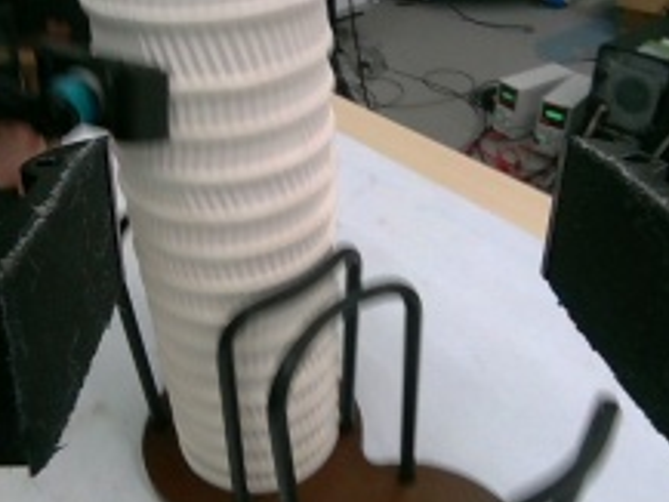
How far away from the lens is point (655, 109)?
1.477m

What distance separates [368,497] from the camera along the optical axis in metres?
0.298

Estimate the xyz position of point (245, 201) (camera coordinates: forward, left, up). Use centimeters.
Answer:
(21.2, 2.9, 1.6)

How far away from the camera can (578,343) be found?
38.9 centimetres

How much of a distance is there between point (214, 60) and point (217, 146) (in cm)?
2.6

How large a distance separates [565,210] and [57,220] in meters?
0.076

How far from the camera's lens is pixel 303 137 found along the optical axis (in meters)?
0.212

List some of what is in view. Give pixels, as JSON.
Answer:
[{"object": "wire posts", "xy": [282, 408]}]

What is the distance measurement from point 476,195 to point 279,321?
0.308 metres

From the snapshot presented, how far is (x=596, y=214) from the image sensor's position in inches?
3.91

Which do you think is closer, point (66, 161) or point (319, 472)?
point (66, 161)

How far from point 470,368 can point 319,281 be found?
0.161 m

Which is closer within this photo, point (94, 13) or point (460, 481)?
point (94, 13)

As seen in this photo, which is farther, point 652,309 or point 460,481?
point 460,481

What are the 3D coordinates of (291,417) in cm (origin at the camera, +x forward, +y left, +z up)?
(27.6, 1.8, -6.8)

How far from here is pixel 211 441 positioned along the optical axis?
0.278 m

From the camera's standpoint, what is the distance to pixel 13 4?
218 mm

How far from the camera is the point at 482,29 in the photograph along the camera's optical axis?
2604 mm
